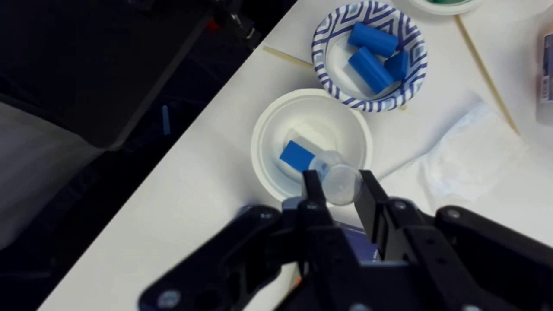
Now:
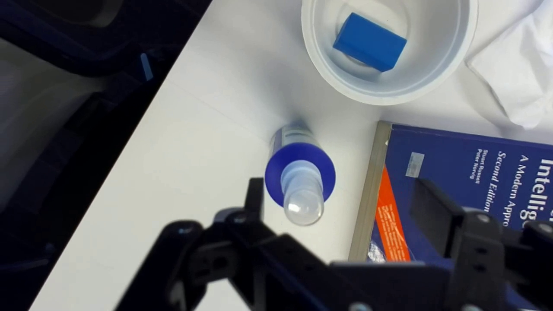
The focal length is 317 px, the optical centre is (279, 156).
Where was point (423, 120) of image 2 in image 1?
[344, 218]
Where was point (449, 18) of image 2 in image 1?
[359, 153]
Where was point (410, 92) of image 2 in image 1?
hidden
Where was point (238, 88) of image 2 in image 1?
[210, 175]
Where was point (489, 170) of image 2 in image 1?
hidden
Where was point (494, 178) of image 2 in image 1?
hidden
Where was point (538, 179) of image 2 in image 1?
hidden
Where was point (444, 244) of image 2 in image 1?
on the gripper
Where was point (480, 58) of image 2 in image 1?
[386, 180]
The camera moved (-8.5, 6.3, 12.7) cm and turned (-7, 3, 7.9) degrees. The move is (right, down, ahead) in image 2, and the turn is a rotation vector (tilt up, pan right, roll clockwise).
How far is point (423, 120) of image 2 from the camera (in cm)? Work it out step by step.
Same point in image 1: (344, 218)
Lens distortion: small
With the camera's turn undone = (344, 218) rotated by (7, -3, -7.9) degrees = (331, 170)
Shift in x = 331 - 423 = -92 px
Pixels from centre = 331 - 279 = 52 px
Depth = (focal length * move right - pixels from centre * move ahead) / shift = (317 * (-8.5) - 52 * 12.7) / (-92) = (-2694.5 - 660.4) / (-92) = -3354.9 / (-92) = 36.5 cm
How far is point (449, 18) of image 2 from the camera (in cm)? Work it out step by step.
Same point in image 1: (359, 153)
Lens distortion: small
With the camera's turn undone = (359, 153) rotated by (7, -3, -7.9) degrees = (339, 105)
Shift in x = 339 - 449 = -110 px
Pixels from centre = 339 - 279 = 60 px
Depth = (focal length * move right - pixels from centre * move ahead) / shift = (317 * (-8.5) - 60 * 12.7) / (-110) = (-2694.5 - 762) / (-110) = -3456.5 / (-110) = 31.4 cm
